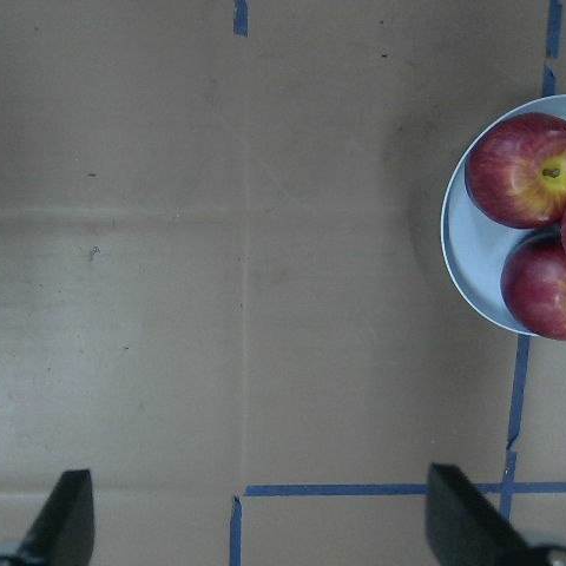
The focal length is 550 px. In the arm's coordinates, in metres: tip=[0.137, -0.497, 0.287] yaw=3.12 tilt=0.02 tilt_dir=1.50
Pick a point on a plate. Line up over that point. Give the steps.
Plate: pixel (476, 244)
Spot straight below the gripper: (232, 313)
Offset right in the picture ≈ 0.194 m
Offset up in the picture ≈ 0.052 m
Picture right, in the arm's axes = (cos(yaw), sin(yaw)) = (cos(3.12), sin(3.12)) = (-1.000, 0.022)
Picture up, in the arm's axes = (-sin(yaw), cos(yaw)) = (-0.022, -1.000)
Move = offset right × picture right + offset up × picture up = 0.194 × (-1.000, 0.022) + 0.052 × (-0.022, -1.000) = (-0.195, -0.048) m
Target = tip + move = (0.137, -0.497) + (-0.195, -0.048) = (-0.058, -0.545) m
Distance to move = √((-0.195)² + (-0.048)²) = 0.201 m
Lined up before moving (within 0.02 m)? 0.201 ≥ 0.02, so no
